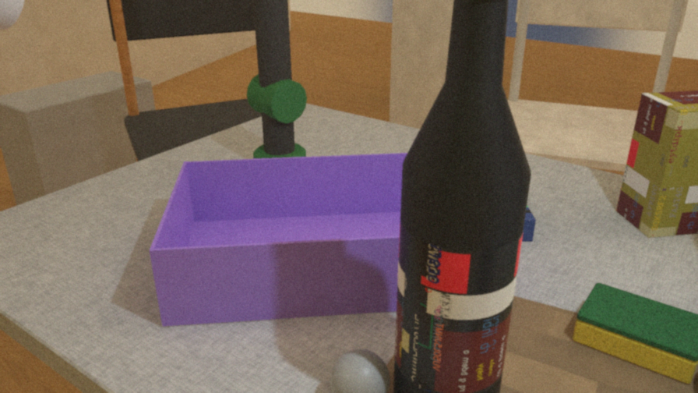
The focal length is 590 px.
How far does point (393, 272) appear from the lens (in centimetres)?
51.6

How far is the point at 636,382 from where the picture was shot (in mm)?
454

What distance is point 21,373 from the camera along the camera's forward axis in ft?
4.554

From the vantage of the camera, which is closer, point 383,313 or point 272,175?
point 383,313

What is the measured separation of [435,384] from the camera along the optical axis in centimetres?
38.6

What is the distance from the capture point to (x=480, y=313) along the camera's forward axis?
14.14 inches

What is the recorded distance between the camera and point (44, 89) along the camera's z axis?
199.1 centimetres

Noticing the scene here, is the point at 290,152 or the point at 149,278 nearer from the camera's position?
the point at 149,278

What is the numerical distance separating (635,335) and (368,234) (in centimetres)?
28.6

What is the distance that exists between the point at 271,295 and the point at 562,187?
1.452 ft

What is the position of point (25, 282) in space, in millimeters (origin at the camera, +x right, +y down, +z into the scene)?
(-315, 84, 579)

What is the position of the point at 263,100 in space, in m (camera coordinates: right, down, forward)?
(-0.107, -0.120, 0.745)

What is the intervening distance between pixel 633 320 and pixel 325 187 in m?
0.344

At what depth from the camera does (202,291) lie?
50.4 centimetres

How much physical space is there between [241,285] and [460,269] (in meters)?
0.227

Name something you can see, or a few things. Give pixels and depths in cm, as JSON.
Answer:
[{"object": "sponge", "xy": [639, 331], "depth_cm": 46.4}, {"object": "bin", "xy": [275, 216], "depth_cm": 68.9}]

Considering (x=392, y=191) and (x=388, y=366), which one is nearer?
(x=388, y=366)

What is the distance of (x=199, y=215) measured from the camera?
0.679m
